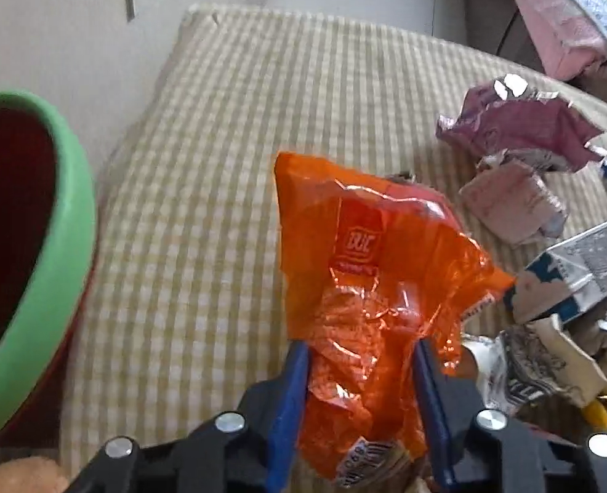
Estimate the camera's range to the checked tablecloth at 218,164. 22.1 cm
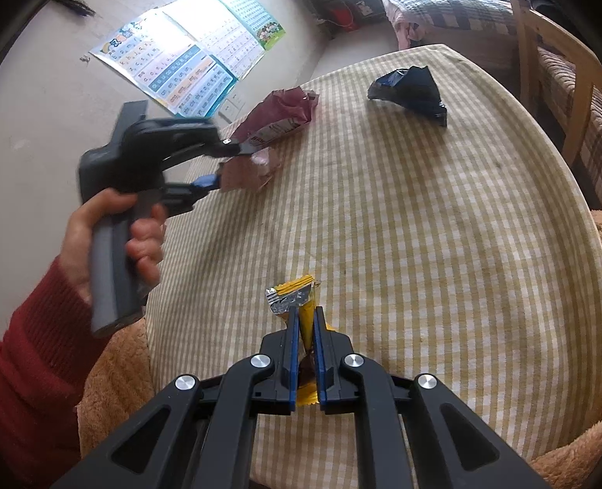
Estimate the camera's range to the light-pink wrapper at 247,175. 26.9 cm
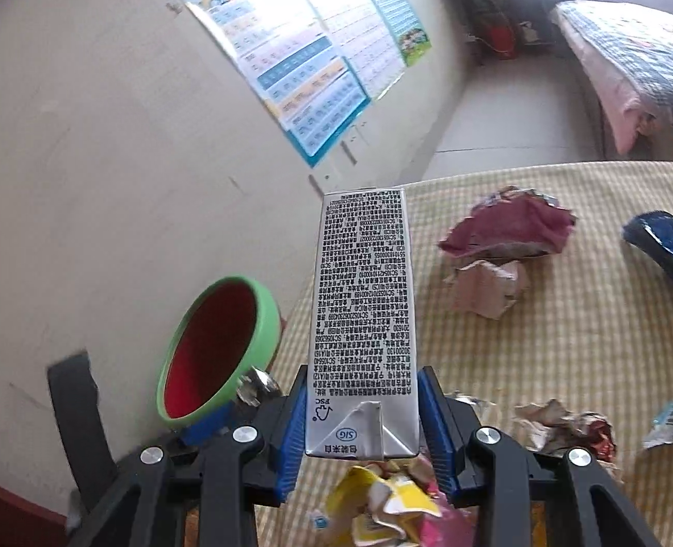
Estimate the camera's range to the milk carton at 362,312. 11.2 cm
